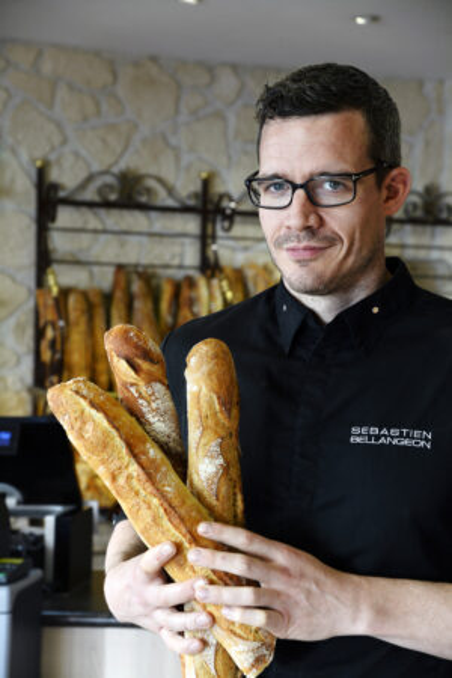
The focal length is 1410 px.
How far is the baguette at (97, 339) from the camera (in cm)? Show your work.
Edges: (95, 288), (103, 388)
True span ≈ 29.0 cm
Span in pixels = √((103 − 95)² + (388 − 288)²) = 100 px
Depth = focal length × true span / span in pixels = 1410 × 29.0 / 100 = 408.9 cm
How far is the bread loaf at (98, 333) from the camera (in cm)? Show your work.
Edges: (95, 288), (103, 388)
True span ≈ 28.9 cm
Span in pixels = √((103 − 95)² + (388 − 288)²) = 100 px
Depth = focal length × true span / span in pixels = 1410 × 28.9 / 100 = 407.5 cm
